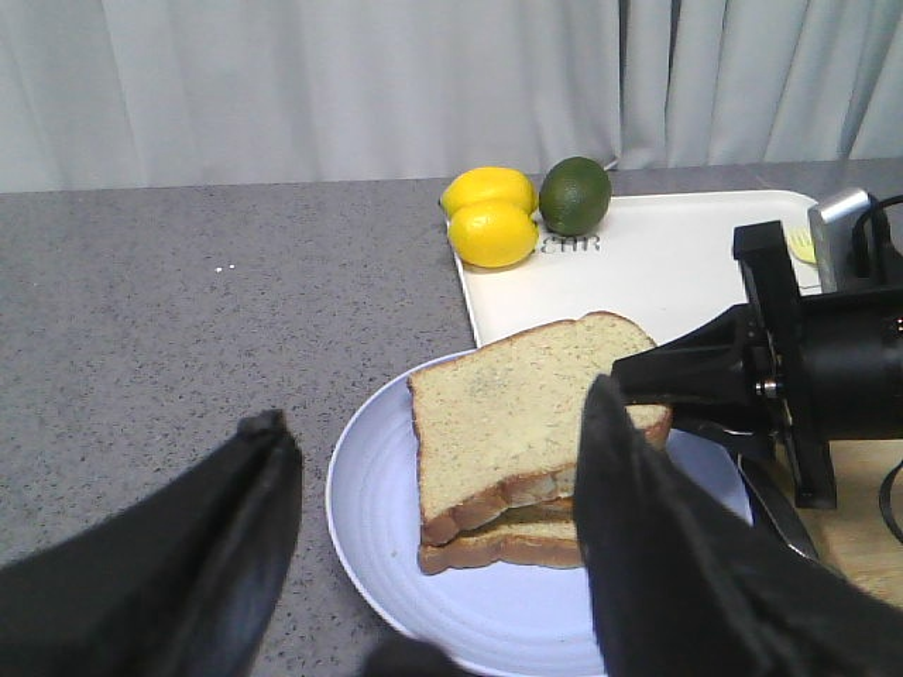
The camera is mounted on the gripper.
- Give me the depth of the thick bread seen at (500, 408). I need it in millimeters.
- 372 millimeters
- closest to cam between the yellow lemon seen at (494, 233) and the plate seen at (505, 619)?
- the plate
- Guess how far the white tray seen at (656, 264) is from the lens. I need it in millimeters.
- 617 millimeters
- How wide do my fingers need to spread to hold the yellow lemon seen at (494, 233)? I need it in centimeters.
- 7.4 centimeters
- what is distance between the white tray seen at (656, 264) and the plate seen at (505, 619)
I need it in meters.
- 0.372 meters
